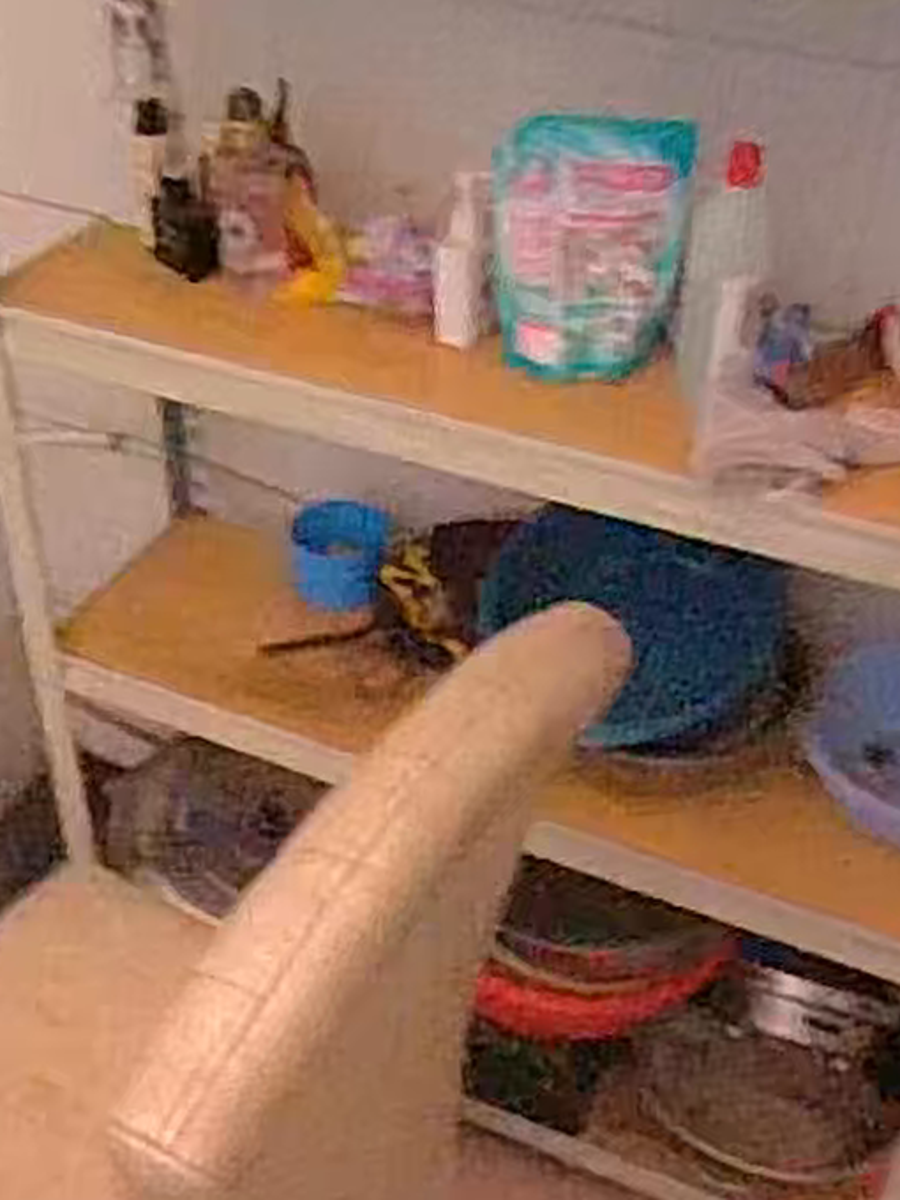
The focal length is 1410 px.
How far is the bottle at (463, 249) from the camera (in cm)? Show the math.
Opposite edges: (462, 170), (459, 349)
Real size ≈ 14.4 cm
Size in the image = sqrt((462 - 459)^2 + (349 - 170)^2) = 179 px
Depth = focal length * real size / size in the image = 1410 * 14.4 / 179 = 113.4 cm
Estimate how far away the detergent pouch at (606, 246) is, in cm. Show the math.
Opposite edges: (593, 112), (593, 380)
Real size ≈ 20.6 cm
Size in the image = 380 - 112 = 268 px
Depth = focal length * real size / size in the image = 1410 * 20.6 / 268 = 108.4 cm
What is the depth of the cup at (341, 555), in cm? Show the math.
Opposite edges: (339, 498), (339, 613)
Real size ≈ 12.4 cm
Size in the image = 613 - 498 = 115 px
Depth = focal length * real size / size in the image = 1410 * 12.4 / 115 = 152.0 cm
